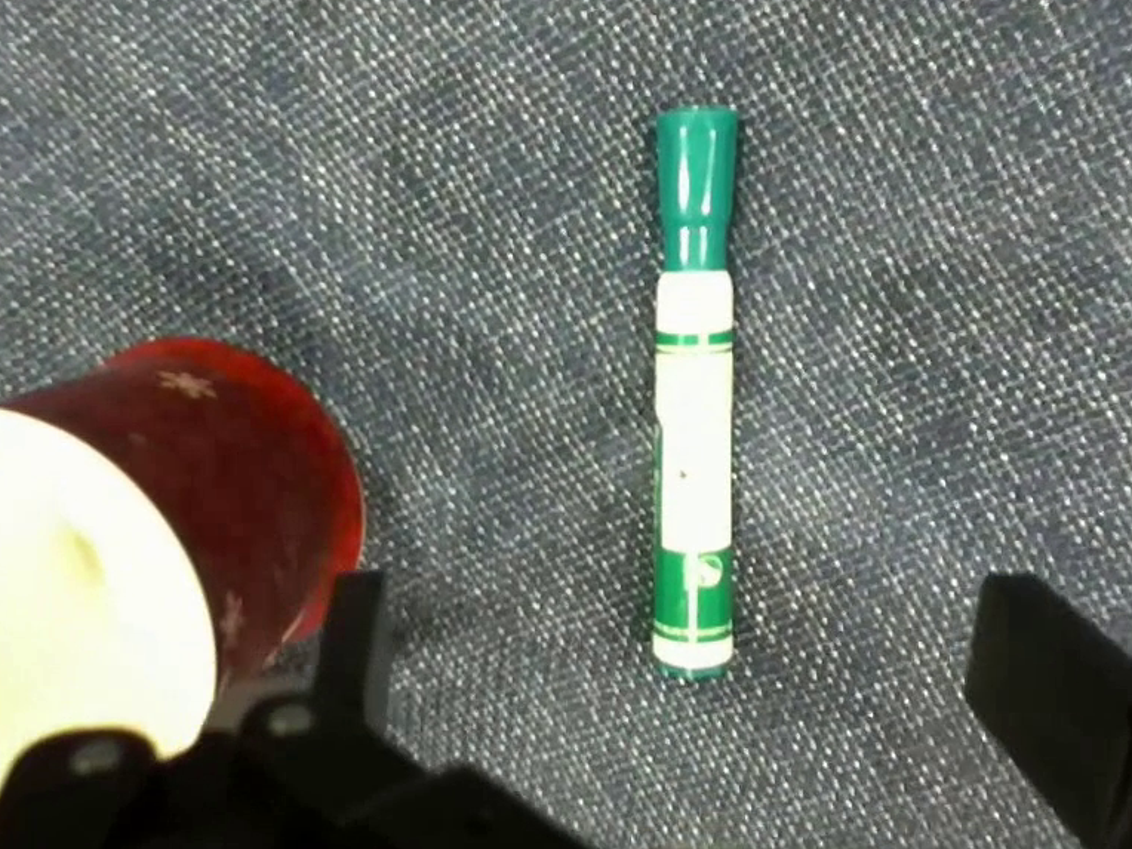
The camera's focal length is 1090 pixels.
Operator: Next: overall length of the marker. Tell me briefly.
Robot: Looks like 133 millimetres.
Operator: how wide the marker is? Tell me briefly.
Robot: Something like 18 millimetres.
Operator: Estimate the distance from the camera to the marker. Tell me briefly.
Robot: 248 millimetres.
